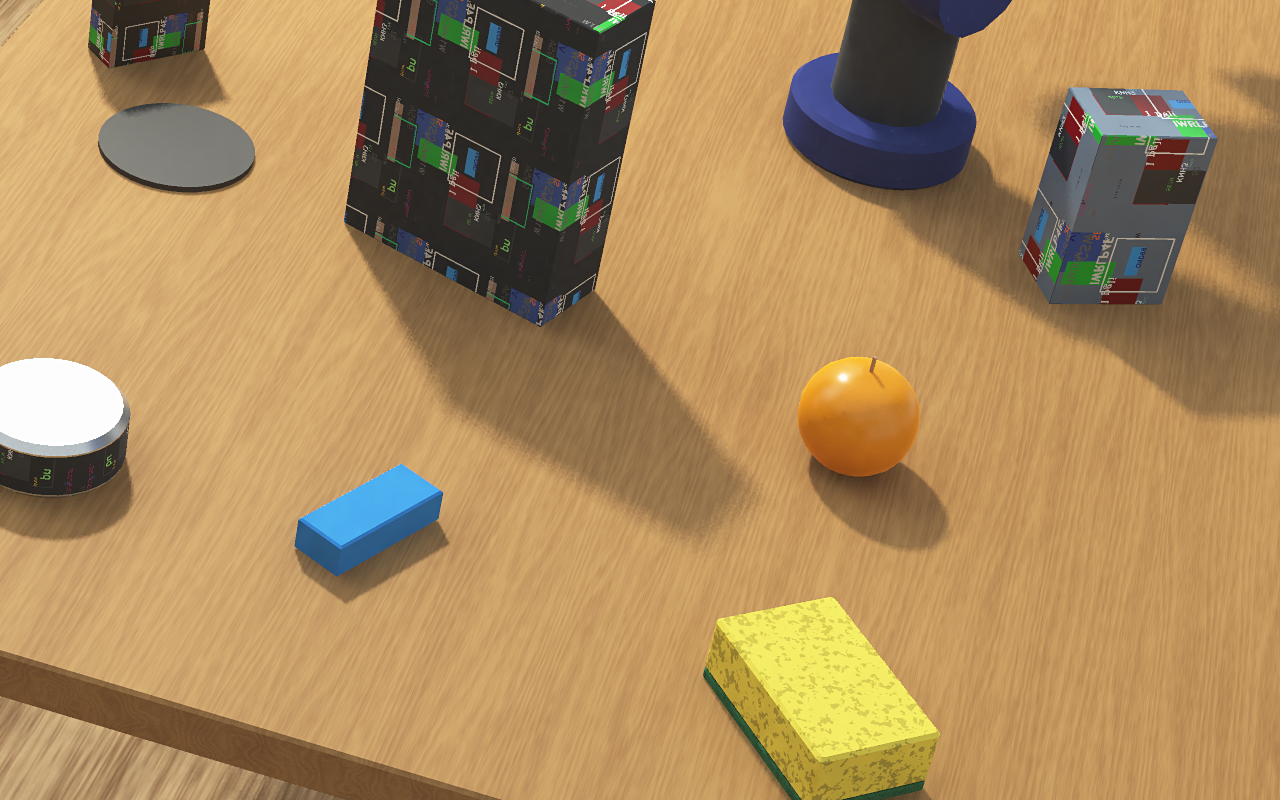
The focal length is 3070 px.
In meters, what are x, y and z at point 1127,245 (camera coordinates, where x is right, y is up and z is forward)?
(0.309, 0.098, 1.945)

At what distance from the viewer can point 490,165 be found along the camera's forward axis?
1801 mm

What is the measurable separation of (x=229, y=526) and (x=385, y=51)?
33.3 cm

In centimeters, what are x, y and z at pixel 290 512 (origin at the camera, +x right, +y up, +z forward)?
(-18.8, -6.0, 164.9)

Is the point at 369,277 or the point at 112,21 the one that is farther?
the point at 112,21

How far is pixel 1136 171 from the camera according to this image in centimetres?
191.0

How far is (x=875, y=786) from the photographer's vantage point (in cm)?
153.9

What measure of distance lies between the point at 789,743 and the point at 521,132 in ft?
1.42

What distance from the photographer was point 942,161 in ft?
6.68

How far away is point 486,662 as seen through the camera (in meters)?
1.58

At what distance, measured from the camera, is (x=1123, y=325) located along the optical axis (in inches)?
76.98

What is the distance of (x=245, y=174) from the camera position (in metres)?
1.91

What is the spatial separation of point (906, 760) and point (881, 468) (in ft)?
0.83

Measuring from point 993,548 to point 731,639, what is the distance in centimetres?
23.1

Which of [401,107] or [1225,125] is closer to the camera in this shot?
[401,107]

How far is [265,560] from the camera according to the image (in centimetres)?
161.3

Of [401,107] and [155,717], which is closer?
[155,717]
